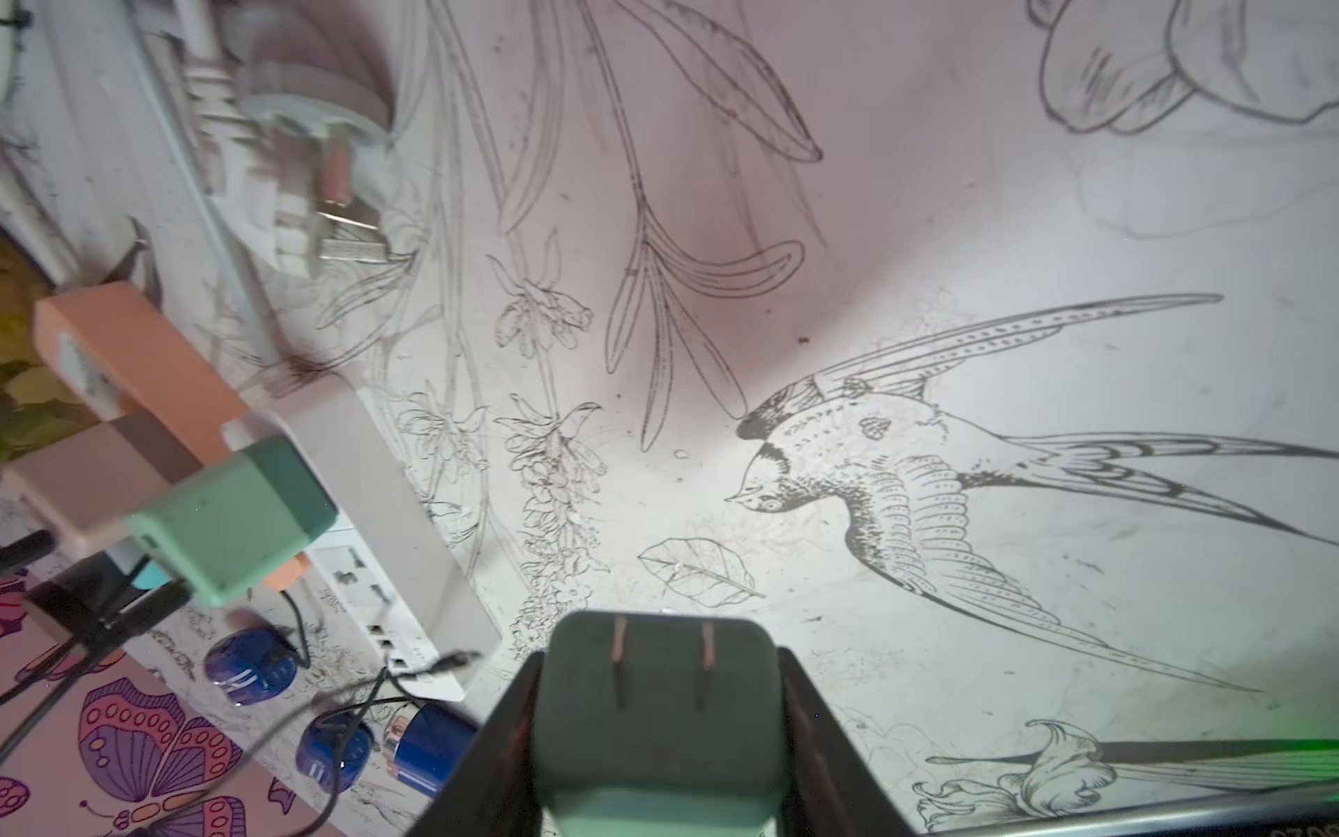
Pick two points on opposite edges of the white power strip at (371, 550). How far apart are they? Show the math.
Physical span ≈ 12.8 cm
Endpoints: (280, 398), (437, 658)
Span in pixels = √((437 - 280)² + (658 - 398)²) = 304 px
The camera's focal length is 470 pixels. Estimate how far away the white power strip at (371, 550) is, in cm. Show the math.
Distance from the camera = focal length · physical span / span in pixels = 470 · 12.8 / 304 = 19.8 cm
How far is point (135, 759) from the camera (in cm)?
59.2
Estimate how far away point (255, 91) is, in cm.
12.2
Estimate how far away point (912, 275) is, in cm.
11.7
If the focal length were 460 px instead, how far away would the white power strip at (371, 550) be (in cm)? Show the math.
Distance from the camera = focal length · physical span / span in pixels = 460 · 12.8 / 304 = 19.4 cm
